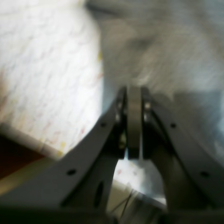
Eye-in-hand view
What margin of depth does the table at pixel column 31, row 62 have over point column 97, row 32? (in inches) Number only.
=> 3.7
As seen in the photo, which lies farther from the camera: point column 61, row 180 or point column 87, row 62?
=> point column 87, row 62
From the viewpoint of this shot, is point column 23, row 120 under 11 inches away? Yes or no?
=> No
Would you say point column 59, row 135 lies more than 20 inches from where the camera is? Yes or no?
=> No
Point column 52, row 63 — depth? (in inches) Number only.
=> 11.7
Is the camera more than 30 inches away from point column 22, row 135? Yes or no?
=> No
